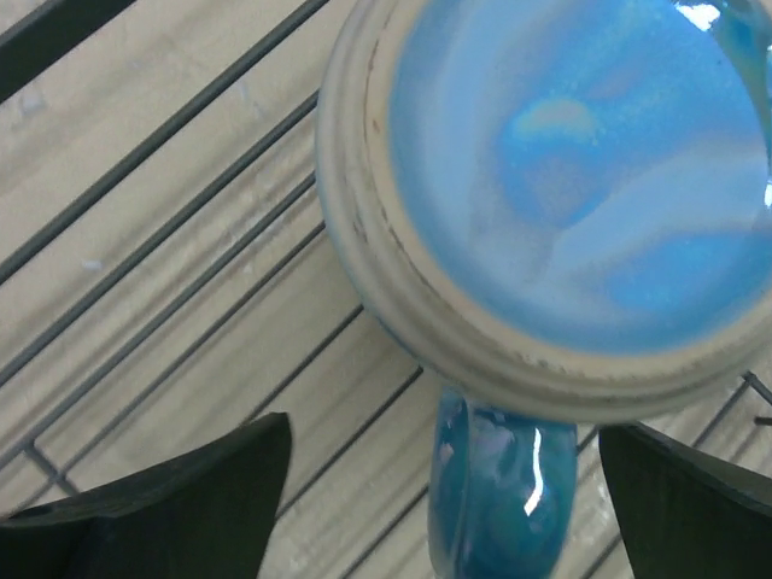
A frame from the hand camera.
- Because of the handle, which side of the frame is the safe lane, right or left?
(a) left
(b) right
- a
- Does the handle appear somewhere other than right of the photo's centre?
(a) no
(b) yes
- a
